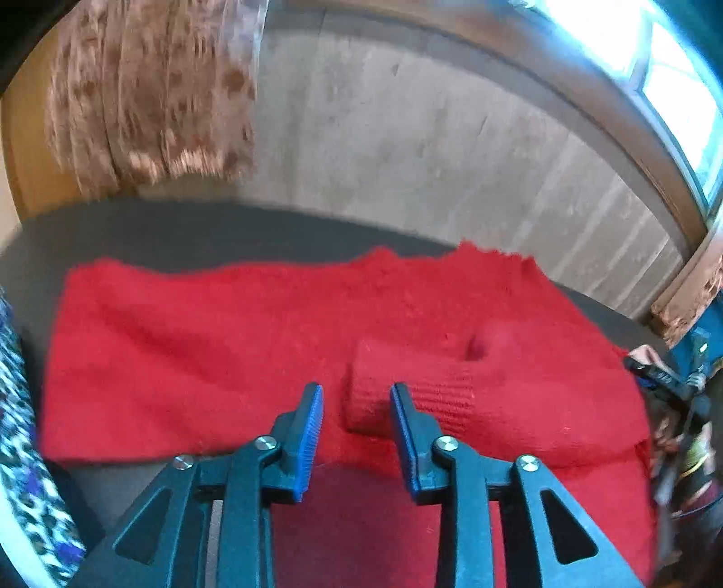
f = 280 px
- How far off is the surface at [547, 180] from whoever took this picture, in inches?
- Approximately 17.5 in
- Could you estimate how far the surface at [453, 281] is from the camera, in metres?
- Approximately 0.271 m
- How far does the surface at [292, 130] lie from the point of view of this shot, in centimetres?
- Approximately 44.5 cm
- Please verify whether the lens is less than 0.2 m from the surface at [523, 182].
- No
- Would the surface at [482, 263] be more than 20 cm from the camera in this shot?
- Yes
